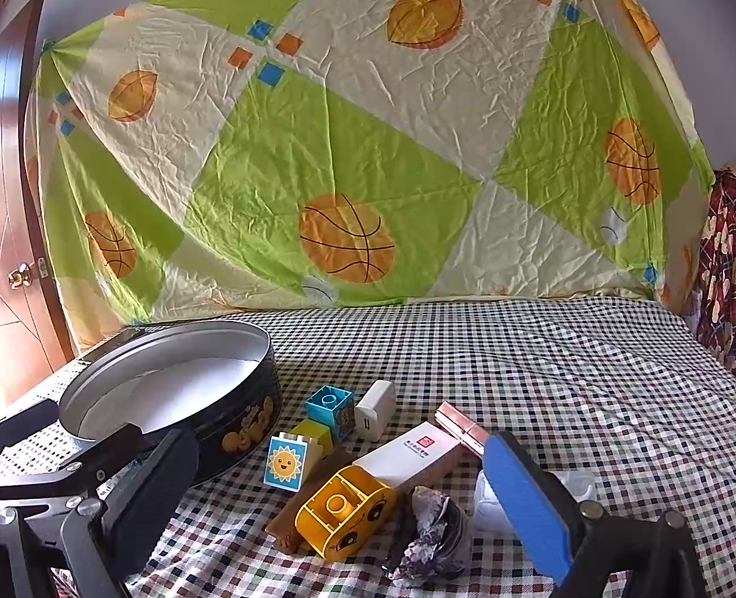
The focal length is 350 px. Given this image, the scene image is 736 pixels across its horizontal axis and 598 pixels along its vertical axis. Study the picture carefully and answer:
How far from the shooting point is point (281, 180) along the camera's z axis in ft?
1.782

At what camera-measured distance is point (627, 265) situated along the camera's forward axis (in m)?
0.514

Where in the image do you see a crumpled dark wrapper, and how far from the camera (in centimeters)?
(428, 543), 15.9 centimeters

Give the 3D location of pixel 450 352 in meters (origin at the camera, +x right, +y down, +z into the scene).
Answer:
(0.108, 0.069, 0.441)

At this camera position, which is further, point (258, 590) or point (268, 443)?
point (268, 443)

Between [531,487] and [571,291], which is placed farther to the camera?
[571,291]

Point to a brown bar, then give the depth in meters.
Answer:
(290, 520), 0.189 meters

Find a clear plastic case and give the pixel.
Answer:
[578,487]

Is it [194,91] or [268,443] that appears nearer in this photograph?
[268,443]

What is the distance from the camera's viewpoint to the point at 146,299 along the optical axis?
0.636 meters

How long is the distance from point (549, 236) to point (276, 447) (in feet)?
1.747

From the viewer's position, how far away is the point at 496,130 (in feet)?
1.606

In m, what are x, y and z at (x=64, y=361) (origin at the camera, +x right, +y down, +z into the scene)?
(-0.840, 0.150, 0.677)

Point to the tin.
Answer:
[234,436]

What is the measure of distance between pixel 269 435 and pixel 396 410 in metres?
0.130

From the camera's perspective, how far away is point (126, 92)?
1.599 ft

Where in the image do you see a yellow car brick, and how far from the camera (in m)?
[344, 509], 0.179 m

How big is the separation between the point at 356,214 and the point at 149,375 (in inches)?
16.13

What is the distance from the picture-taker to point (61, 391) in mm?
406

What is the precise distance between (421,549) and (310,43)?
0.660 m

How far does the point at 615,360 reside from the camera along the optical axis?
36.6cm

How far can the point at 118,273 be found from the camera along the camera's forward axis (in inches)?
24.14
